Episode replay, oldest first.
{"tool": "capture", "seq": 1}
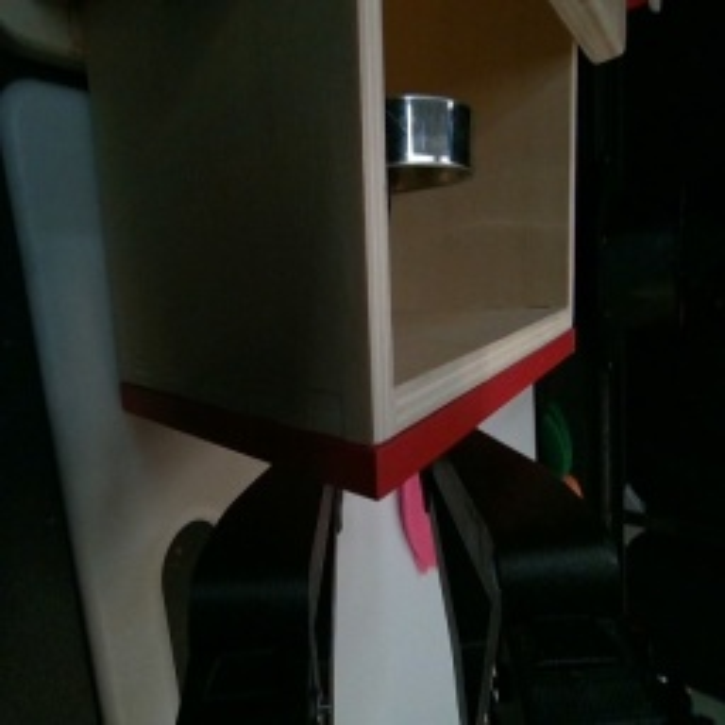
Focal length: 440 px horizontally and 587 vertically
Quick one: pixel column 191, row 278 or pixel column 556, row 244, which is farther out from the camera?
pixel column 556, row 244

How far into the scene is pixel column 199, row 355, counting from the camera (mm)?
99

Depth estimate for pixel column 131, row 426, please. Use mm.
125

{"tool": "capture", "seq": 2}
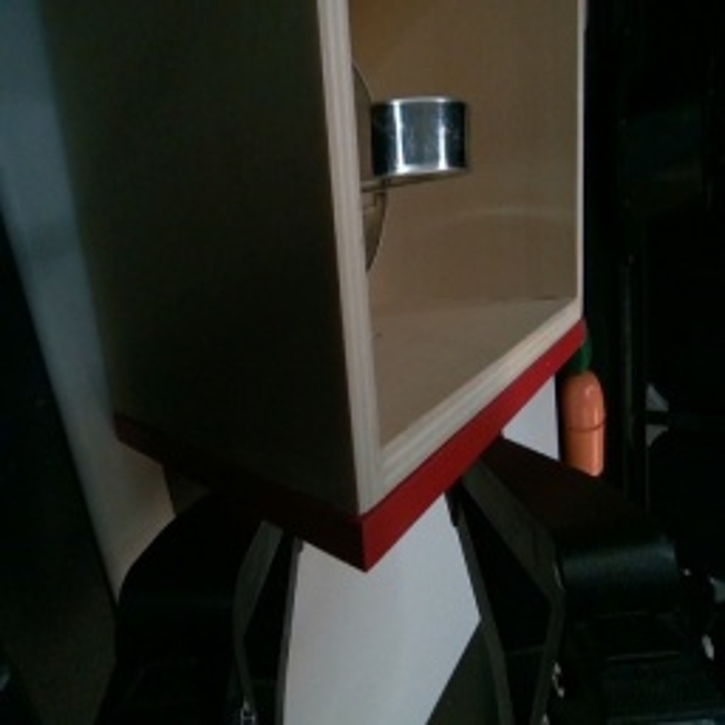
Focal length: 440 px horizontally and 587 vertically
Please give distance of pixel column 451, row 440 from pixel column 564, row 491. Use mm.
24

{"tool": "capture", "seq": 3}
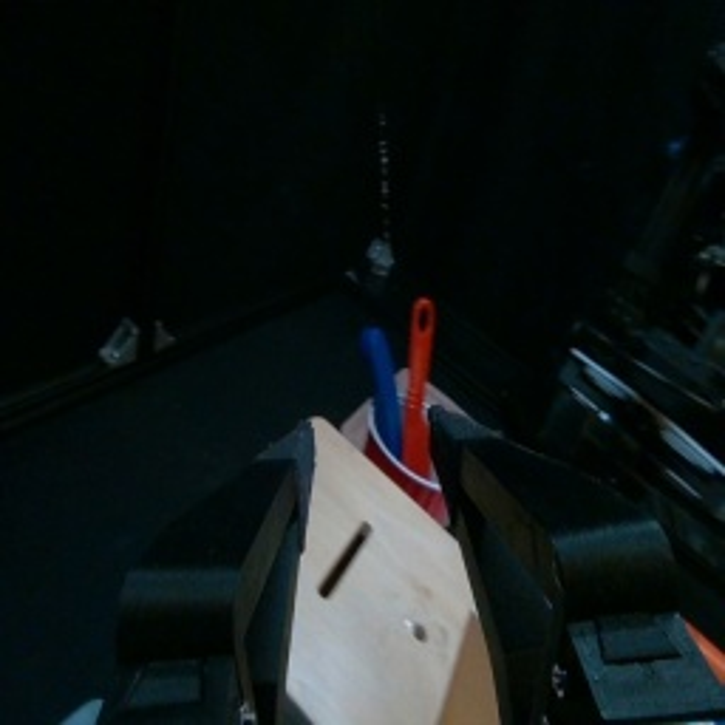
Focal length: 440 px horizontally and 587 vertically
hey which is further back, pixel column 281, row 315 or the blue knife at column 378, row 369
pixel column 281, row 315

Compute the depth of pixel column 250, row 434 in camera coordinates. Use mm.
415

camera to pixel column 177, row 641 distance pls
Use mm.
69

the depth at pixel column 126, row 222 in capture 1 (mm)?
109

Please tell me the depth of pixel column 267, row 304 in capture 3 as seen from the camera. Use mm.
551

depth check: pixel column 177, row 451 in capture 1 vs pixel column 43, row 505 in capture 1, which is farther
pixel column 177, row 451 in capture 1

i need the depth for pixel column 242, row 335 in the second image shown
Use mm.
74

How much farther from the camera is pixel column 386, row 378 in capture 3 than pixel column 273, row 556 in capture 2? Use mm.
245

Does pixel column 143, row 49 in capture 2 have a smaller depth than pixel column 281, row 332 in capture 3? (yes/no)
yes

